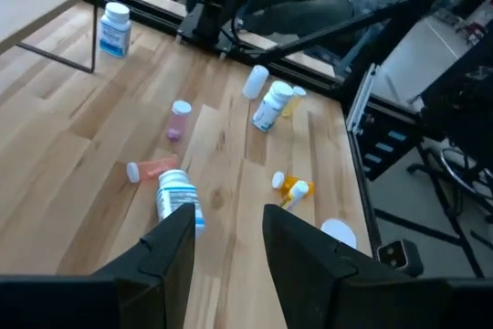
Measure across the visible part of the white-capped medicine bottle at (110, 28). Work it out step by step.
Actual span ≈ 5.3 cm
Opposite edges: (99, 27), (129, 31)
Apparent span = √((129 − 99)² + (31 − 27)²) = 30 px
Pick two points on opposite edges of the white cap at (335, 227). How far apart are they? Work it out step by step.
Actual span ≈ 4.2 cm
Opposite edges: (324, 222), (355, 238)
Apparent span = √((355 − 324)² + (238 − 222)²) = 35 px
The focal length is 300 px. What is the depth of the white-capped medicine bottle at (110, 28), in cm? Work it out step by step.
Distance = focal length × actual span ÷ apparent span = 300 × 5.3 ÷ 30 = 53.0 cm
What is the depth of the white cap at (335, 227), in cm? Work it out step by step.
Distance = focal length × actual span ÷ apparent span = 300 × 4.2 ÷ 35 = 36.0 cm
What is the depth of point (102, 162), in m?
0.402
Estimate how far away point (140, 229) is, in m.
0.356
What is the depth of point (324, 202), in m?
0.482
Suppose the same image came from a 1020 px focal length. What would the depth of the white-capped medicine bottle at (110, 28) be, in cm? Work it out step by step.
Distance = focal length × actual span ÷ apparent span = 1020 × 5.3 ÷ 30 = 180.2 cm
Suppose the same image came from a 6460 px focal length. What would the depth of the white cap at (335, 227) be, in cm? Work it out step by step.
Distance = focal length × actual span ÷ apparent span = 6460 × 4.2 ÷ 35 = 775.2 cm
